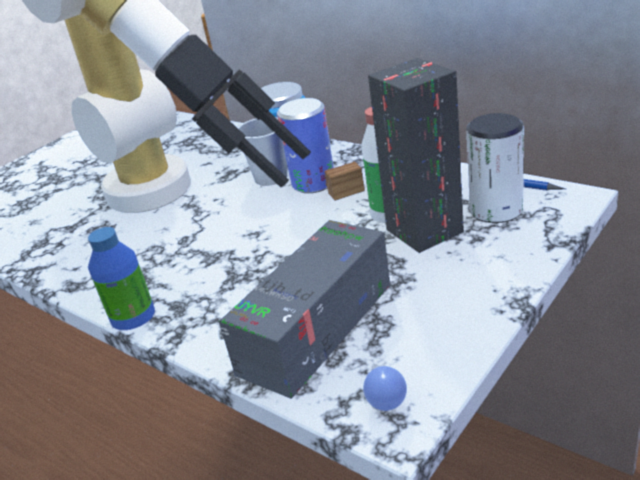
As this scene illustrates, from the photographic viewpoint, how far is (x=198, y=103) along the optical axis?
75.7 centimetres

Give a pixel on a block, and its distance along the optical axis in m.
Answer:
[344,181], 0.956 m

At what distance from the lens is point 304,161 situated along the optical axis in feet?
3.161

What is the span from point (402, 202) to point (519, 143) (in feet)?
0.498

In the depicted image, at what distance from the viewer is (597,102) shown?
1.116 meters

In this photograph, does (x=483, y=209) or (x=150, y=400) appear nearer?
(x=483, y=209)

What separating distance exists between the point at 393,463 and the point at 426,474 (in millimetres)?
32

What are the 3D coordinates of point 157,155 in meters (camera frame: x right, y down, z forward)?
(-0.242, -0.126, 1.027)

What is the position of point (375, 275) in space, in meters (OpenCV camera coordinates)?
(0.060, 0.039, 0.749)

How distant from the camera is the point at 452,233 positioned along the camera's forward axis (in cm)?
84.2

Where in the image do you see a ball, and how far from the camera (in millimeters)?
(385, 388), 607 millimeters

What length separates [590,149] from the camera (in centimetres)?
116.5

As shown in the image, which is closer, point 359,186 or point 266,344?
point 266,344

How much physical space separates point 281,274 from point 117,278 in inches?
7.39

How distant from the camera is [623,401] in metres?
1.406

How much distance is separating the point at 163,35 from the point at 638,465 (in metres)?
1.368

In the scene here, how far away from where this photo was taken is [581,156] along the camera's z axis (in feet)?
3.879

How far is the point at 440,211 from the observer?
0.816m

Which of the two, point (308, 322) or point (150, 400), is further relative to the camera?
point (150, 400)
